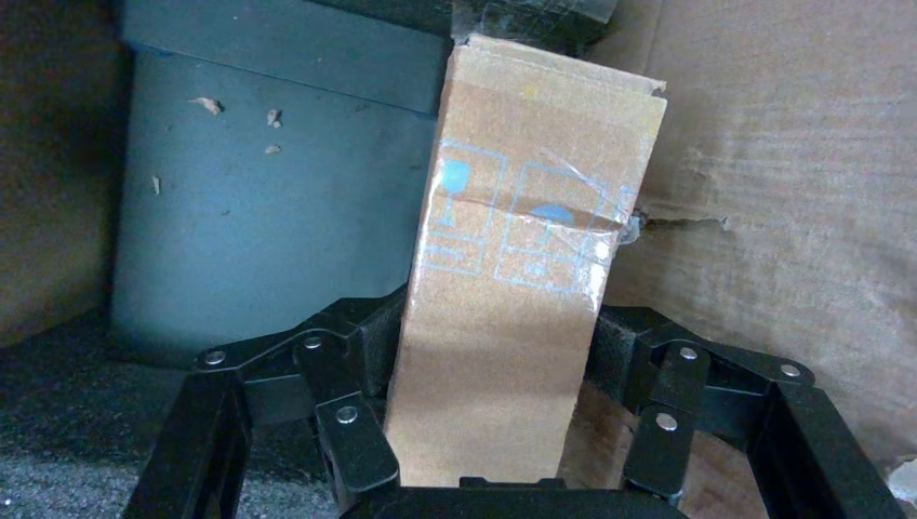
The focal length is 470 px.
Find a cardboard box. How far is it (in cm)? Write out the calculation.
Location: (548, 118)
Edge pixels: (415, 252), (600, 301)
Size in pixels = √((600 − 415)² + (301 − 252)²) = 191 px
Real size ≈ 5.1 cm
Distance from the camera = focal length × real size ÷ size in pixels = 470 × 5.1 ÷ 191 = 12.5 cm
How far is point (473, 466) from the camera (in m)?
0.134
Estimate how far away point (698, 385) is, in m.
0.097
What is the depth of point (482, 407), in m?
0.131
